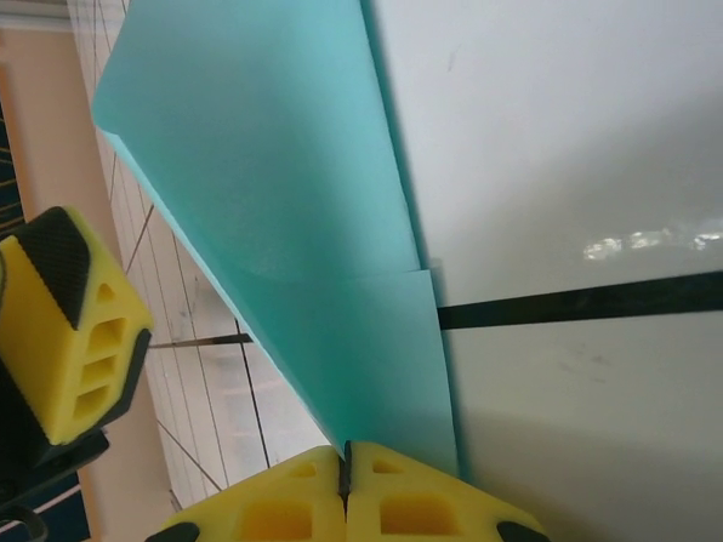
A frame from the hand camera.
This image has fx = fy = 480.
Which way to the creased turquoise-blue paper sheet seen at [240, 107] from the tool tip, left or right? Left
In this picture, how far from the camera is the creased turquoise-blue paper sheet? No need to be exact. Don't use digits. Three inches
